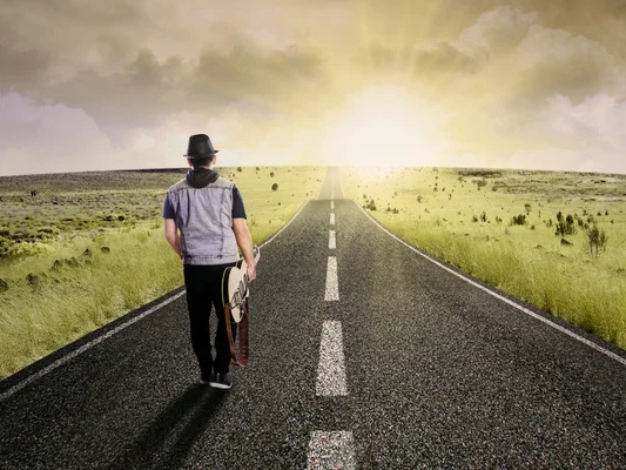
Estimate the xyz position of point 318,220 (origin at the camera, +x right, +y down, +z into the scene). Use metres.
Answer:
(0.33, -0.80, 19.58)

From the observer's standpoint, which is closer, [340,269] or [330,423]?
[330,423]

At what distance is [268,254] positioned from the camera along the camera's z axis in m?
11.0

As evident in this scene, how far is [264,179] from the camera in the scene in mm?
73832

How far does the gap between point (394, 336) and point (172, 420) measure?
280 cm

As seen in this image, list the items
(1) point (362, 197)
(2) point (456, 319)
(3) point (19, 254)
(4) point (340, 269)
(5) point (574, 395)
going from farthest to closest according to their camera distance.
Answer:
(1) point (362, 197) → (3) point (19, 254) → (4) point (340, 269) → (2) point (456, 319) → (5) point (574, 395)

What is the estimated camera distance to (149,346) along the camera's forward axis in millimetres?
4612

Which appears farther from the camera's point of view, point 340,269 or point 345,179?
point 345,179

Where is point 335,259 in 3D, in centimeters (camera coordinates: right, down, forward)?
(62, 66, 992)

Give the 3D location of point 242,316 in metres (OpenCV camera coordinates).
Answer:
(-0.71, 0.82, 3.65)

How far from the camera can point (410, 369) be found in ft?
12.6

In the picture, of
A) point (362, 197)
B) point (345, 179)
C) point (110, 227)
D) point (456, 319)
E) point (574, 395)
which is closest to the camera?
point (574, 395)

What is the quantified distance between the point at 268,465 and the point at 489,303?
4901 millimetres

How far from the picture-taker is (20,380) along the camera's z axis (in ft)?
12.8

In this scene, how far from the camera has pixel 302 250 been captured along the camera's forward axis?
11262 millimetres

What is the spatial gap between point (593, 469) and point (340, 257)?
7811 millimetres

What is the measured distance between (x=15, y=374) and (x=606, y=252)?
16030 mm

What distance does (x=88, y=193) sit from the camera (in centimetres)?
5210

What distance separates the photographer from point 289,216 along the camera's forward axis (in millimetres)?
22669

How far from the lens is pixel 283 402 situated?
10.7 feet

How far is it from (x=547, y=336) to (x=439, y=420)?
8.98 ft

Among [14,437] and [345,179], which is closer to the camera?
[14,437]

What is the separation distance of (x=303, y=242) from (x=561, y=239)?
10447mm
